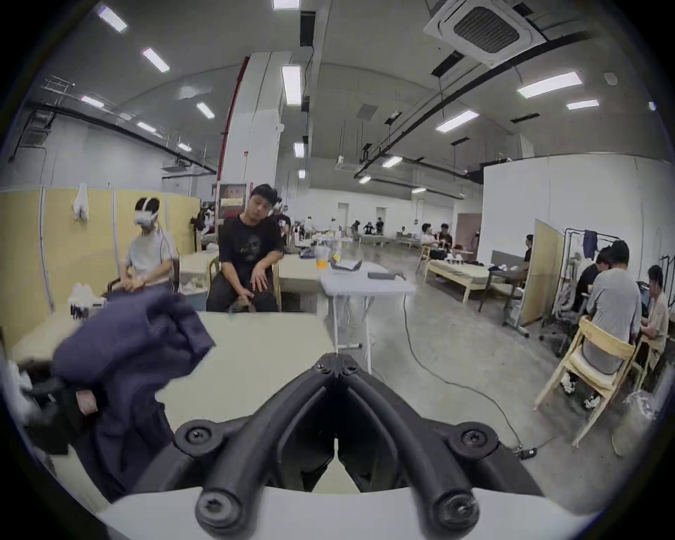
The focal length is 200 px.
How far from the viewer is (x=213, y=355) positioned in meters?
0.609

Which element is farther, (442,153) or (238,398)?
(442,153)

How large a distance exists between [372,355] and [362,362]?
0.134m

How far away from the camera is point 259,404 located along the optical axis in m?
0.452

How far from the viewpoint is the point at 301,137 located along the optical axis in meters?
7.691

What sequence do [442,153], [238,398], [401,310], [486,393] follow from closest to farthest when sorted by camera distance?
[238,398], [486,393], [401,310], [442,153]

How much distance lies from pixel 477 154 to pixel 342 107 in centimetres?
616.1

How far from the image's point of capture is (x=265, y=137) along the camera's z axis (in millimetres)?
3307

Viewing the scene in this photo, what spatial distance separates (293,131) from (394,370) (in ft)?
30.473

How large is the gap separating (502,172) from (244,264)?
5746 mm

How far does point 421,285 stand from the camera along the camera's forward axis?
352.3 centimetres

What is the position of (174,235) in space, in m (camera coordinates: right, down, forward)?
(-2.418, -0.513, 2.288)

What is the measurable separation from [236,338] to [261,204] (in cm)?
85.1

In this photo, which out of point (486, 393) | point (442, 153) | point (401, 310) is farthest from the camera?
point (442, 153)

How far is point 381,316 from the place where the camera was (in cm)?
219.9

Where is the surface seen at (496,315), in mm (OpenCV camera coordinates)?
(2280, 654, 2244)

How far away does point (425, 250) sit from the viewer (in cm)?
427.5

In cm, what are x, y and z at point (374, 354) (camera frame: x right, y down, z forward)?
(29.4, 67.8, 150.6)

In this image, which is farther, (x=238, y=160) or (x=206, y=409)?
(x=238, y=160)

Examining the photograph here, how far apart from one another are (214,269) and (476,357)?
7.622 feet

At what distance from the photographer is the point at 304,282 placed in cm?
176.4

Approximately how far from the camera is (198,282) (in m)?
1.595

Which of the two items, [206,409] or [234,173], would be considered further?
[234,173]
